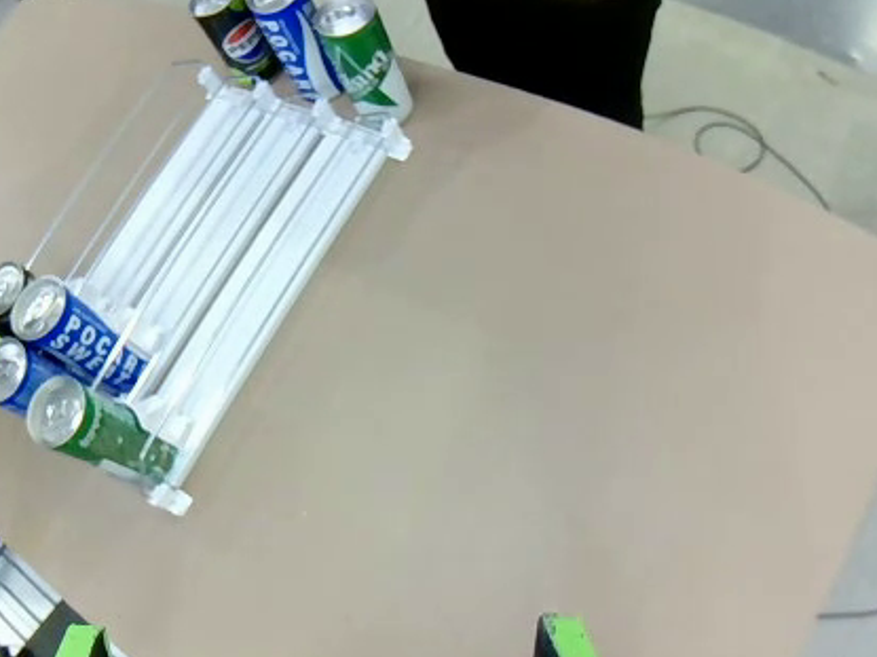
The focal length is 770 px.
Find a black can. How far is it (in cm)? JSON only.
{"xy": [220, 11], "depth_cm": 64.2}
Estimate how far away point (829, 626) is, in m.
1.204
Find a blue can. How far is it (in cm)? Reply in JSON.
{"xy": [9, 377], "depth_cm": 53.9}
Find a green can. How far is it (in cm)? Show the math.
Location: (75, 419)
Endpoints: (88, 461), (117, 402)
Size in the image = sqrt((117 - 88)^2 + (461 - 402)^2) = 66 px
True size ≈ 4.8 cm
Depth = focal length * true size / size in the image = 770 * 4.8 / 66 = 56.0 cm
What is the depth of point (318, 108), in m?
0.673
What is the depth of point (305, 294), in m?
0.645
